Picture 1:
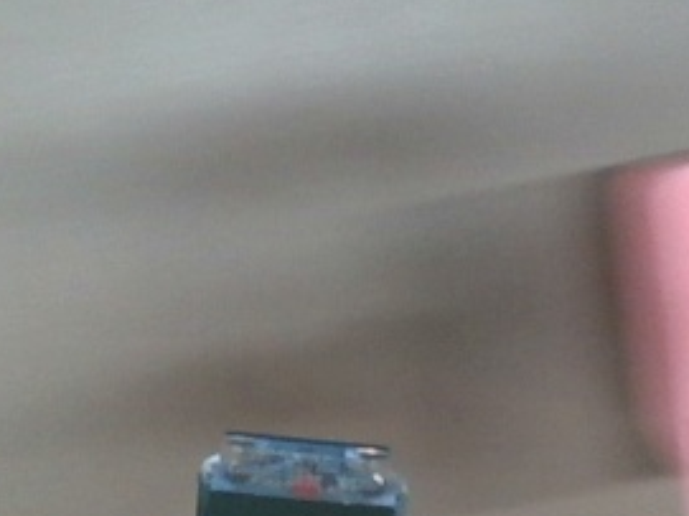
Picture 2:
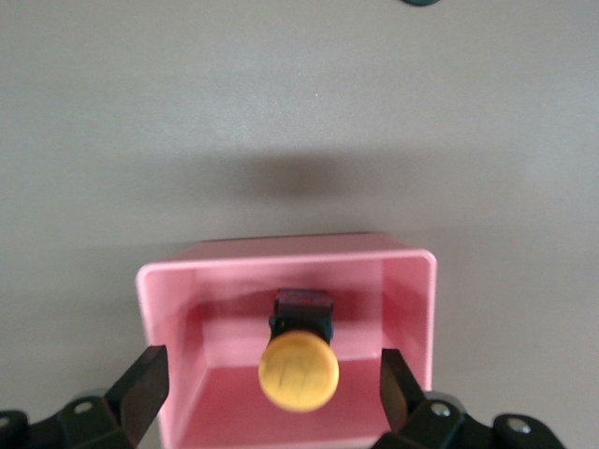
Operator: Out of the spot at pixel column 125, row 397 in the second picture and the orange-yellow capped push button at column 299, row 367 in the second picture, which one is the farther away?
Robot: The orange-yellow capped push button at column 299, row 367 in the second picture is farther.
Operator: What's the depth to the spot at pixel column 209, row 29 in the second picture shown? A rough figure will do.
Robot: Depth: 22 centimetres.
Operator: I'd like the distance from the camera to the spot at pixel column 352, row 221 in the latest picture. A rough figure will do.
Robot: That's 25 centimetres.
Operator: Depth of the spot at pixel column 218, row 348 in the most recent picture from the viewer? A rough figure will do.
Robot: About 26 centimetres from the camera.
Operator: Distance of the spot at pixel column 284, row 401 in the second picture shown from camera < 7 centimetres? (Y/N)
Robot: N
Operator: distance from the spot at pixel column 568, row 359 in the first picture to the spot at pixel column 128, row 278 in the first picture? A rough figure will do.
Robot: They're about 15 centimetres apart.
